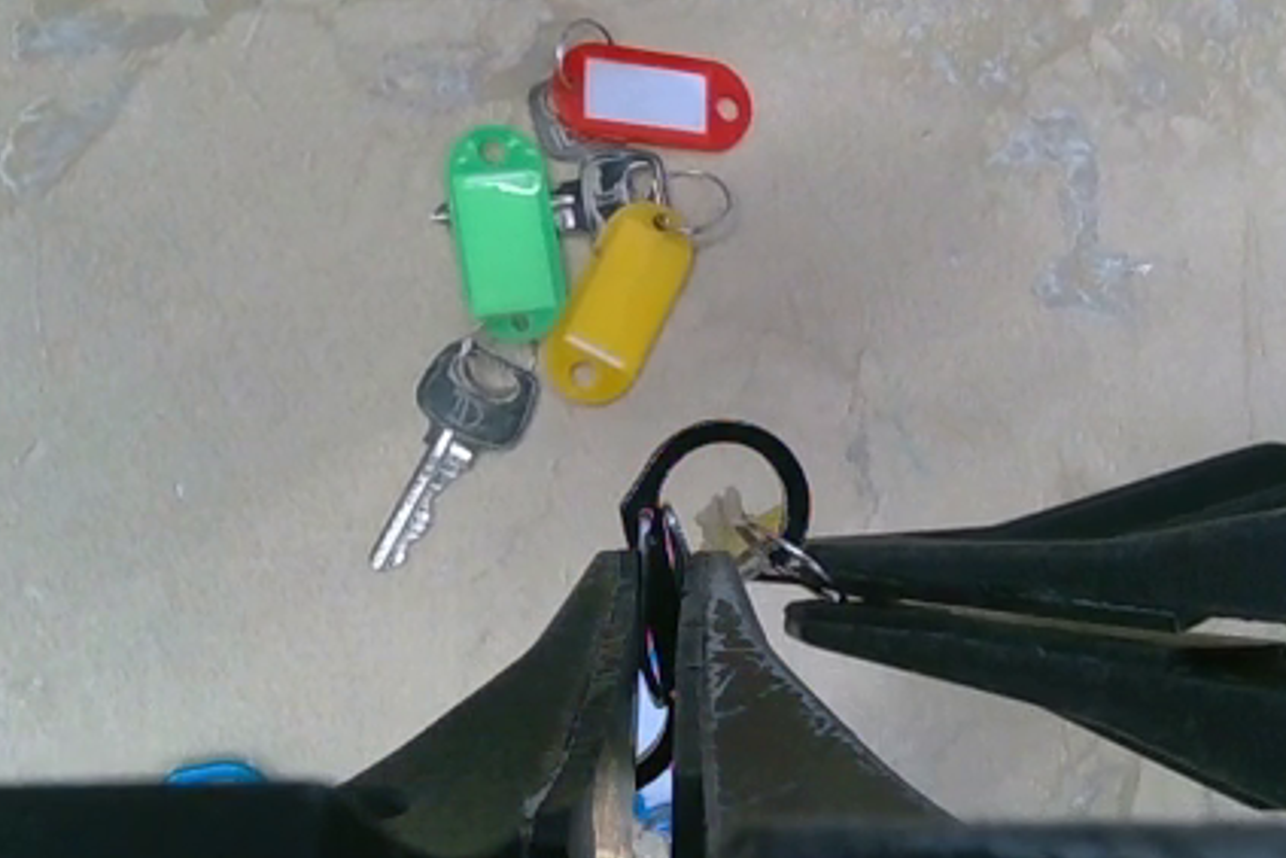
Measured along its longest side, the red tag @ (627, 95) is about 1.9 inches.
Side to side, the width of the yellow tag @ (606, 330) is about 0.8 inches.
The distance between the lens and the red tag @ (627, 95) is 10.8 inches.
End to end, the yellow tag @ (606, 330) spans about 2.0 inches.
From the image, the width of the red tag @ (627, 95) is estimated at 0.9 inches.
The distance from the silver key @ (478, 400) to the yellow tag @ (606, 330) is 1.3 inches.
